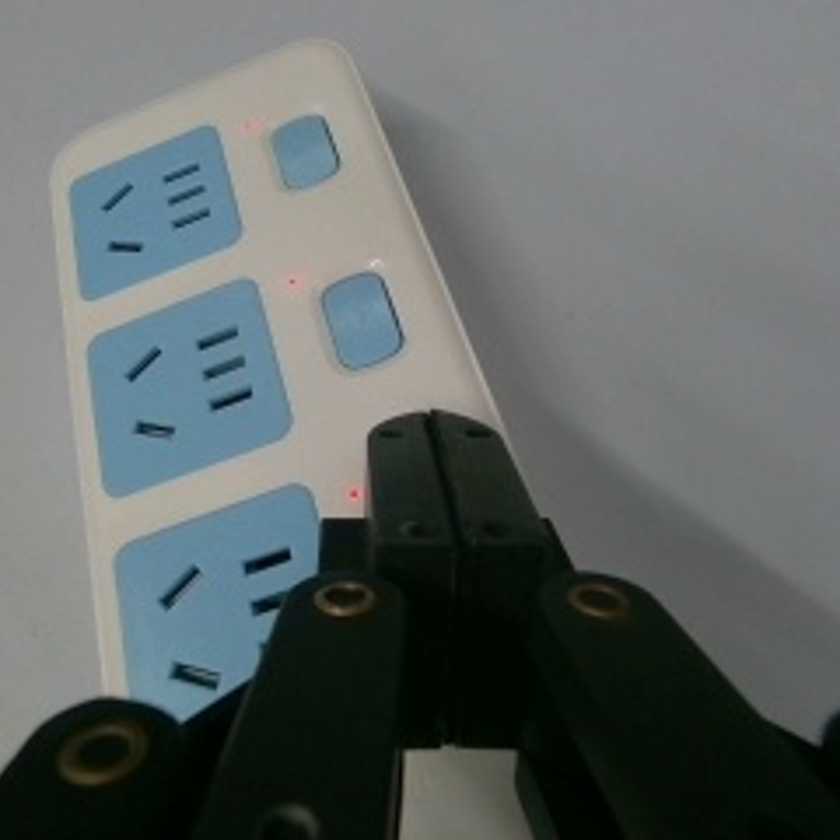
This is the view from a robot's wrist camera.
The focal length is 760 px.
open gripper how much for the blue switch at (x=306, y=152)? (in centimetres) 1 centimetre
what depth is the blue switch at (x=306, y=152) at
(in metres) 0.15 metres
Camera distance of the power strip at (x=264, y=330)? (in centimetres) 13 centimetres
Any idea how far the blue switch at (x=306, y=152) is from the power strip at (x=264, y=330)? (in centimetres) 4 centimetres
